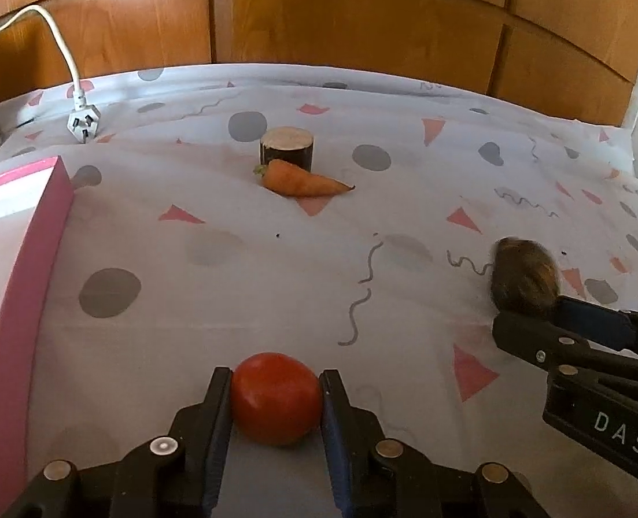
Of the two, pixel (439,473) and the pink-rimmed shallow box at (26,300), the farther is the pink-rimmed shallow box at (26,300).
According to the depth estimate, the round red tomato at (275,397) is 10 centimeters from the camera.
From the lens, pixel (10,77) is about 29 centimeters away.
